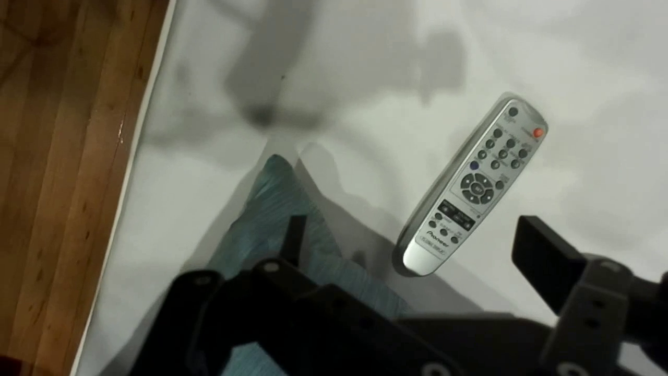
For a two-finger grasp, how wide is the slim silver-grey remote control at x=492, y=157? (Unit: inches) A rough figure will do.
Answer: It's about 2 in across.
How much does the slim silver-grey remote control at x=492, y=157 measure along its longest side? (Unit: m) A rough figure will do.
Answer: It's 0.16 m long.
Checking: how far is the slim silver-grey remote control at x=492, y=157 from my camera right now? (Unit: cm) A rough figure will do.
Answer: The depth is 31 cm.
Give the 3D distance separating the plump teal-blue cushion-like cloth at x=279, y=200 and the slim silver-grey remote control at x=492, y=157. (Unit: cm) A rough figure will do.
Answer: I get 17 cm.
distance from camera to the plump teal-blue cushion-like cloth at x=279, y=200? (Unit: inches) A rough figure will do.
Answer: Roughly 10 in.
